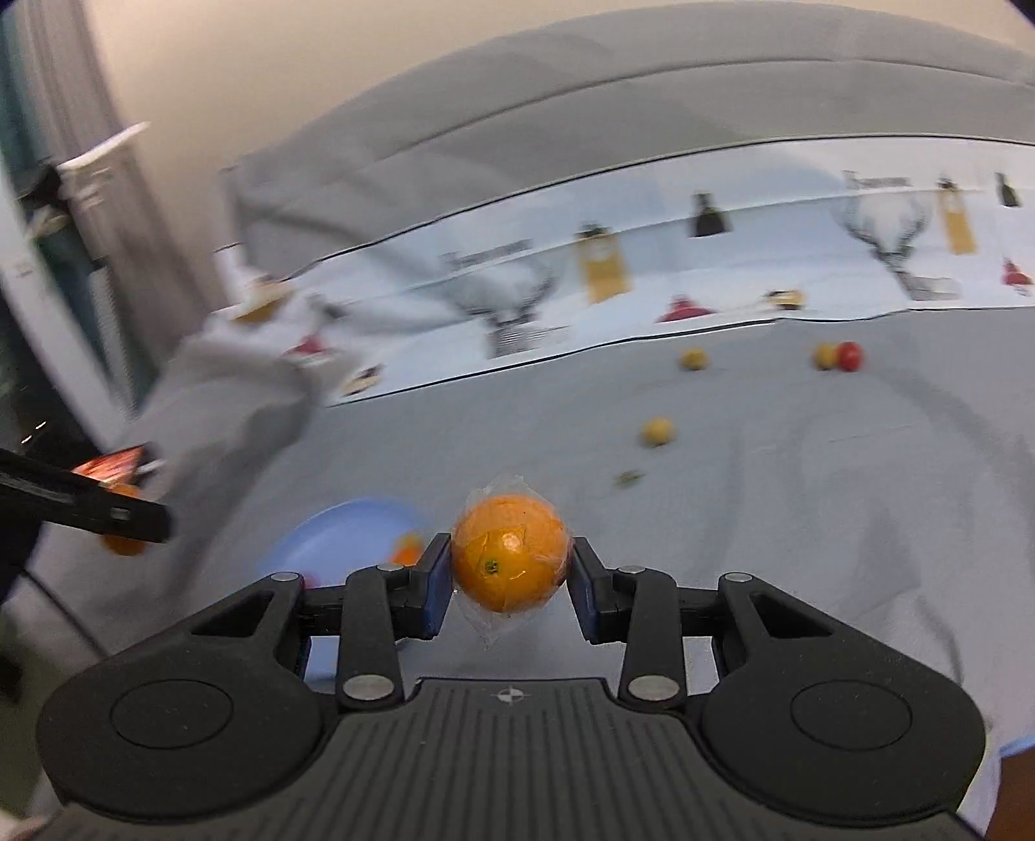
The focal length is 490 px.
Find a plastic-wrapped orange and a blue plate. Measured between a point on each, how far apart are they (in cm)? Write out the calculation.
Plastic-wrapped orange: at (512, 541), depth ≈ 12.4 cm
Blue plate: at (354, 535), depth ≈ 46.2 cm
Difference across the image ≈ 17.6 cm
Depth difference = 46.2 - 12.4 = 33.8 cm
Distance = sqrt(difference across the image^2 + depth difference^2) = sqrt(17.6^2 + 33.8^2) = 38.1 cm
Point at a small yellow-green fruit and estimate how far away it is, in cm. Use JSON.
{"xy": [825, 357], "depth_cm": 44.7}
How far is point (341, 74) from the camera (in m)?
0.666
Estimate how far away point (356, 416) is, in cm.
65.7
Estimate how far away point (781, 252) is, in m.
0.581
